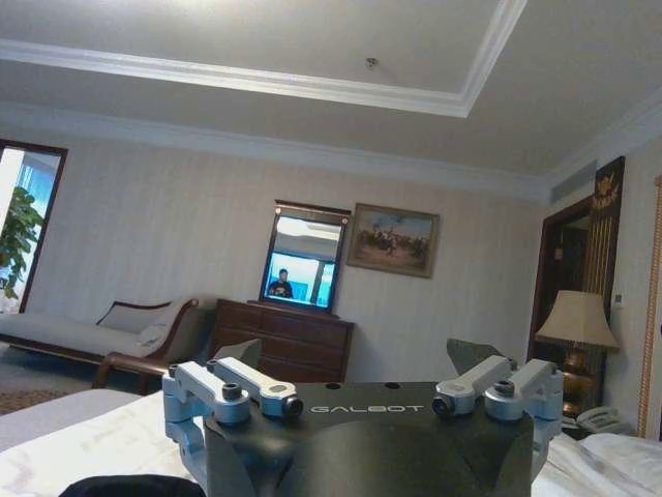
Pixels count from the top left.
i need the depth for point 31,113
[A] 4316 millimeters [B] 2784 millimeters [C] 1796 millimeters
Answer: A
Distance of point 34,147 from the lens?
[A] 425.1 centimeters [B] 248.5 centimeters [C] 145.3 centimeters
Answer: A
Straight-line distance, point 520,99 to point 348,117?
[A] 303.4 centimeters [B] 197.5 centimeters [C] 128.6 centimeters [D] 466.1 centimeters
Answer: C
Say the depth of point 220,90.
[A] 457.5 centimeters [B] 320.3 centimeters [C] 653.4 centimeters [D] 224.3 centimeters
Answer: B
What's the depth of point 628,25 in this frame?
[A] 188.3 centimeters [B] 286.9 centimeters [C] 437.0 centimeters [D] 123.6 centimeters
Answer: A
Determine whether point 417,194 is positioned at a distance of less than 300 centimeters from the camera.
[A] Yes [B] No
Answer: B
